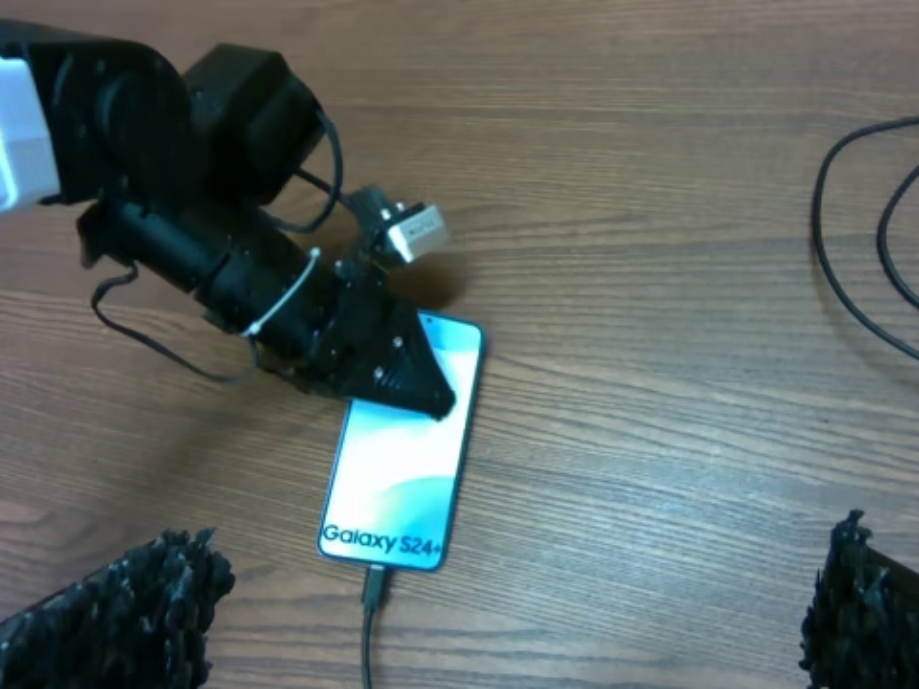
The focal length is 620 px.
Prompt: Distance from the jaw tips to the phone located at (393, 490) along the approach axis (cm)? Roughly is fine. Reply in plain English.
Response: In the pointing direction, the distance still to close between the jaws and the phone located at (393, 490) is 23 centimetres.

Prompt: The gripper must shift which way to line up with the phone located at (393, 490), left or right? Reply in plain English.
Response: To grasp the phone located at (393, 490), the jaws have to slide left.

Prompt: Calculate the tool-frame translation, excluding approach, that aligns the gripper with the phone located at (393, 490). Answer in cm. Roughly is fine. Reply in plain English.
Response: The in-plane displacement from the gripper axis to the phone located at (393, 490) amounts to 8 centimetres left and 17 centimetres down.

